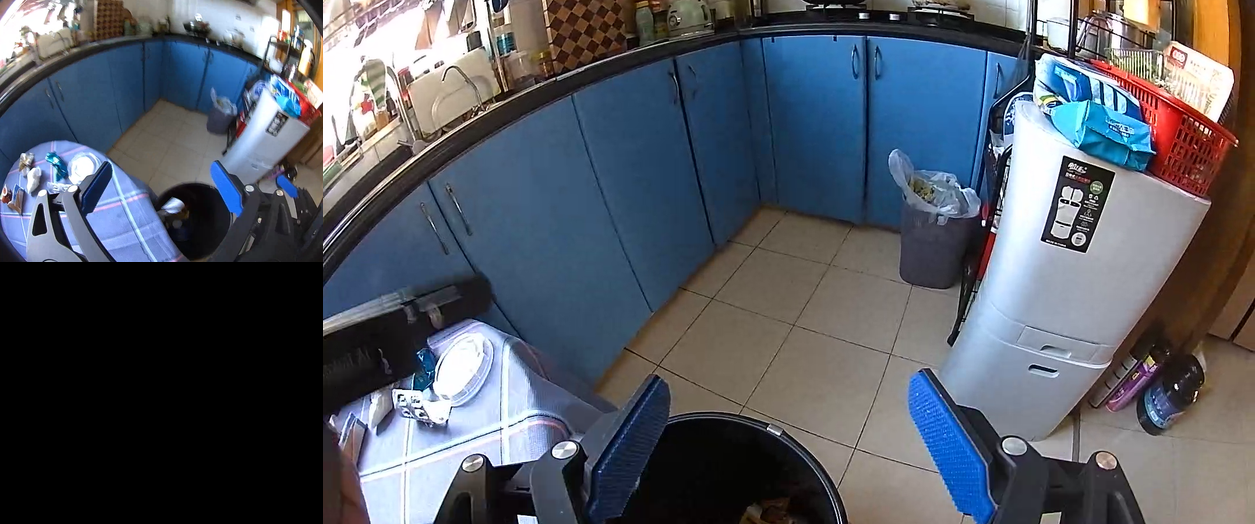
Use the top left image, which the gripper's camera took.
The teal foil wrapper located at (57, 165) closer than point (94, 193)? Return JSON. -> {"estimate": false}
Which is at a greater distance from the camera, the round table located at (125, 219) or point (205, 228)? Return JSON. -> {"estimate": "point (205, 228)"}
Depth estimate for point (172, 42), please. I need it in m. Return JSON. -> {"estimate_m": 0.99}
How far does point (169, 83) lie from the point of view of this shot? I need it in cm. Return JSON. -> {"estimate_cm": 132}
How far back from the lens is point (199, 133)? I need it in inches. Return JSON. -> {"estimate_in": 47}
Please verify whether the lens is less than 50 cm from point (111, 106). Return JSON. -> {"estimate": false}
